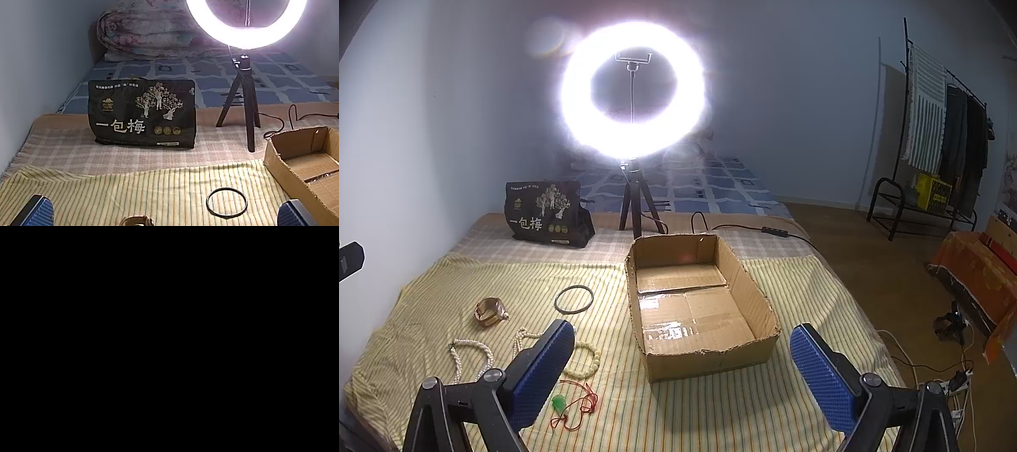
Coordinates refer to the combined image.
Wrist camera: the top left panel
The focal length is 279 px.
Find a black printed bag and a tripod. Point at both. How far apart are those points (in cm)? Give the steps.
Black printed bag: pixel (143, 118), depth ≈ 59.3 cm
Tripod: pixel (246, 89), depth ≈ 57.7 cm
Offset across the image ≈ 22.9 cm
Depth offset = 59.3 − 57.7 = 1.6 cm
Distance = √(offset across the image² + depth offset²) = √(22.9² + 1.6²) = 23.0 cm
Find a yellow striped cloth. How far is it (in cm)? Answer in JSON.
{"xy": [70, 197], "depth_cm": 46.4}
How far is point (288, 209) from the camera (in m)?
0.095
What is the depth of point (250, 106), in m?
0.583
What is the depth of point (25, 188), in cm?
48.3
